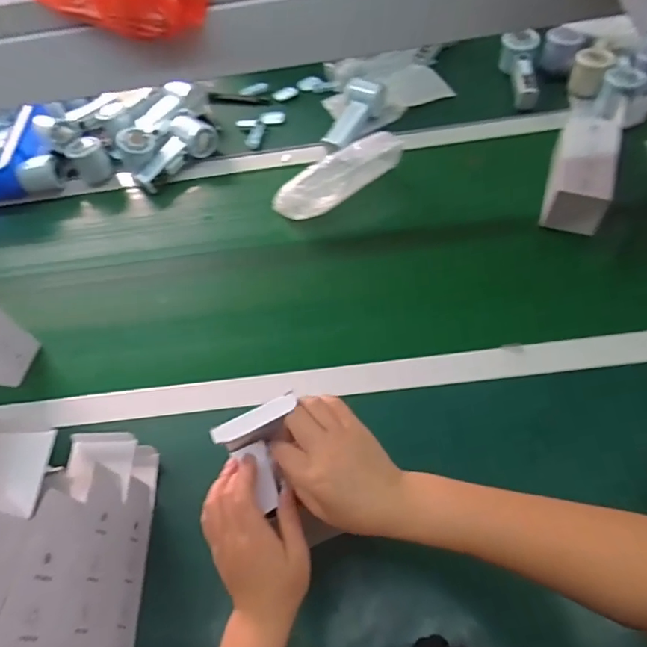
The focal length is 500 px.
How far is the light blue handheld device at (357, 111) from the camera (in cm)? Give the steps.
Opposite edges: (363, 79), (329, 153)
True size: about 14.5 cm
Size in the image = sqrt((363 - 329)^2 + (153 - 79)^2) = 81 px
Depth = focal length * true size / size in the image = 500 * 14.5 / 81 = 89.5 cm
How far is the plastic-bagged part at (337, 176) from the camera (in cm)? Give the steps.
Opposite edges: (279, 214), (396, 135)
True size: about 22.2 cm
Size in the image = sqrt((396 - 279)^2 + (214 - 135)^2) = 141 px
Depth = focal length * true size / size in the image = 500 * 22.2 / 141 = 78.7 cm
